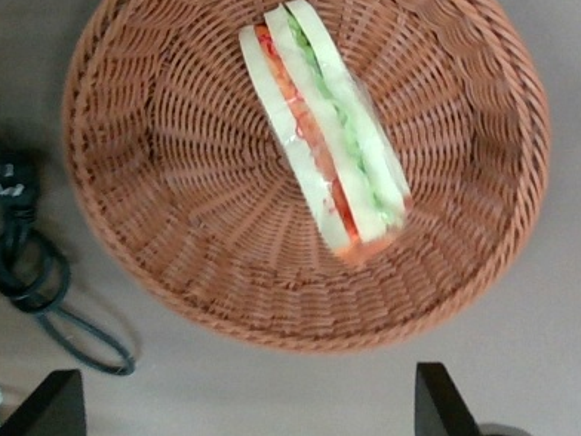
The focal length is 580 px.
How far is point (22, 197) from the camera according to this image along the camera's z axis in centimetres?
42.1

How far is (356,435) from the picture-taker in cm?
55.3

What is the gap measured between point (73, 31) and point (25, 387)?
357mm

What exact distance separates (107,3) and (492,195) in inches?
9.97

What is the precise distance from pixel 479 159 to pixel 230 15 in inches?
7.18

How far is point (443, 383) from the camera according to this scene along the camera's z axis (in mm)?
138

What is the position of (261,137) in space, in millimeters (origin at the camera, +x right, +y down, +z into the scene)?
(-18, -53, 378)

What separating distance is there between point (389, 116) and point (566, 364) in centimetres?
27.9

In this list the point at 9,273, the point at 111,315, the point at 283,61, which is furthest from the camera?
the point at 111,315

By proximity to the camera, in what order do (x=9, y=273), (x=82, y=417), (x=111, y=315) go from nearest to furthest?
(x=82, y=417) → (x=9, y=273) → (x=111, y=315)

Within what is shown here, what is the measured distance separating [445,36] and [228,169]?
16.8cm

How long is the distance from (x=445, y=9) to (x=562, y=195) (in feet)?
0.57

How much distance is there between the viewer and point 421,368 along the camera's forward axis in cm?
14.8

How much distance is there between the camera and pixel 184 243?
1.397 ft

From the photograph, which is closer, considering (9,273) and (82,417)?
(82,417)

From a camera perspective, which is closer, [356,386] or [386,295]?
[386,295]

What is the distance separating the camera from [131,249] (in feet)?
1.32

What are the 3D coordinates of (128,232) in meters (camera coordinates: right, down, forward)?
(-0.110, 0.009, 0.400)

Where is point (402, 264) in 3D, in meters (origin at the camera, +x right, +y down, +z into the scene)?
(0.082, 0.034, 0.418)

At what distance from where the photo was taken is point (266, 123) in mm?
372

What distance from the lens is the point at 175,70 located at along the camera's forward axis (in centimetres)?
36.7

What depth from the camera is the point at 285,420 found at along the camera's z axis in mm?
553

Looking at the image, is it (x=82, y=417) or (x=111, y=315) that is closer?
(x=82, y=417)
